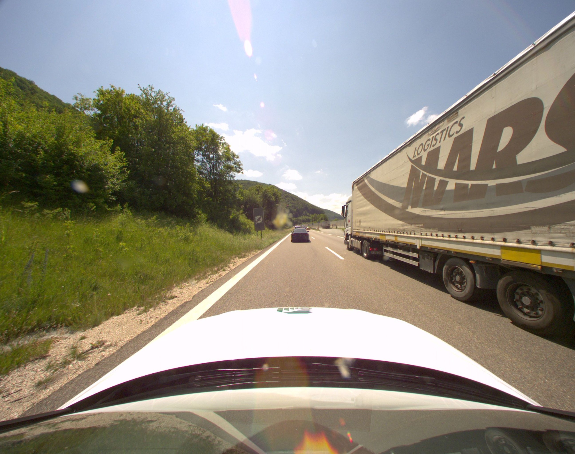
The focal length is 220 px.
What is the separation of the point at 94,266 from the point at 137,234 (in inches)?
164

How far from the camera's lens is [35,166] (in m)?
10.2

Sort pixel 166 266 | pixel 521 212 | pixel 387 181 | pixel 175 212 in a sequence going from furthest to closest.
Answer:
pixel 175 212 → pixel 166 266 → pixel 387 181 → pixel 521 212

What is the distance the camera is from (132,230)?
1004 centimetres

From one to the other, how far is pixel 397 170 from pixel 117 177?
1647 centimetres

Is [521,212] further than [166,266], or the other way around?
[166,266]

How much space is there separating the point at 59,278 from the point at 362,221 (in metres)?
10.7

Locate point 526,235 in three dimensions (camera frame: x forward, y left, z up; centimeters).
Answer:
(303, -331, -13)

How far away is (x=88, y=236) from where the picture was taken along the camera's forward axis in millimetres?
8345

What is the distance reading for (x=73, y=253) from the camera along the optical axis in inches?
252

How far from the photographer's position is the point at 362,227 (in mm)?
10390

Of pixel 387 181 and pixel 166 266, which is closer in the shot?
pixel 387 181

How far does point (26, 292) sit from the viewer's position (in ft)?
15.1

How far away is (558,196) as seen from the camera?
2663 mm

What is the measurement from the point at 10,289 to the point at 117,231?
17.2ft

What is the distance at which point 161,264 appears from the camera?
825 cm

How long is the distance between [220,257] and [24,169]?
876cm

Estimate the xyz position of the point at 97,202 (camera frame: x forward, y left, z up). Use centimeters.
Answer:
(1099, 990, 115)

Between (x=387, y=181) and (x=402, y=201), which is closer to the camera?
(x=402, y=201)

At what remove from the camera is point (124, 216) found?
11919 mm

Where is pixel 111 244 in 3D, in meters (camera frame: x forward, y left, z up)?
(8.23, 6.91, -0.72)

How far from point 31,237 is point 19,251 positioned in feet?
3.78

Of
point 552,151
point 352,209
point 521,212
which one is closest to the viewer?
point 552,151
